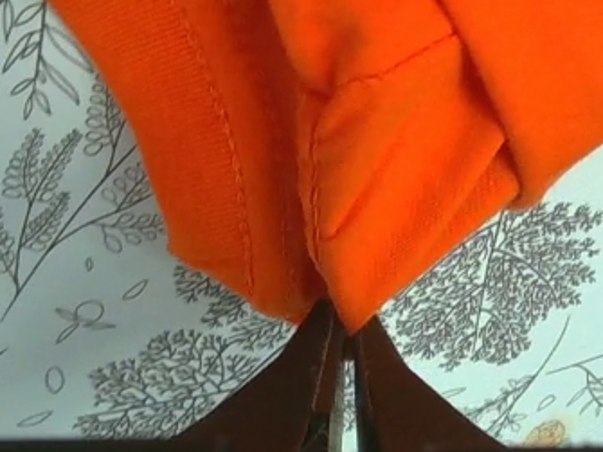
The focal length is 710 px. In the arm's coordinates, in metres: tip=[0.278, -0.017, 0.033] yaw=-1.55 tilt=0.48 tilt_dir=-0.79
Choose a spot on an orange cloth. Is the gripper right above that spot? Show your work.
Orange cloth: at (362, 17)
Spot straight below the gripper: (313, 265)
Offset right in the image ≈ 0.001 m
Offset up in the image ≈ 0.064 m
Image right, in the arm's axes = (cos(yaw), sin(yaw)) = (cos(-1.55), sin(-1.55)) = (0.021, -1.000)
Image up, in the arm's axes = (-sin(yaw), cos(yaw)) = (1.000, 0.021)
Move = offset right × image right + offset up × image up = 0.001 × (0.021, -1.000) + 0.064 × (1.000, 0.021) = (0.064, 0.000) m
Target = tip + move = (0.278, -0.017) + (0.064, 0.000) = (0.342, -0.017) m
Length of the move = √(0.064² + 0.000²) = 0.064 m
Lined up (within 0.02 m)? 0.064 ≥ 0.02, so no
